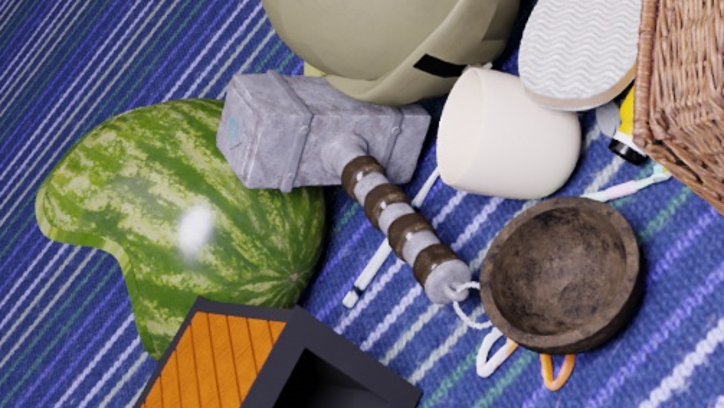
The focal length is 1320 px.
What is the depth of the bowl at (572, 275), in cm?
96.8
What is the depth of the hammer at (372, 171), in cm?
111.0
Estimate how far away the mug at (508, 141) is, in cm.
107.7
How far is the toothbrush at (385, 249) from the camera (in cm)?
121.5
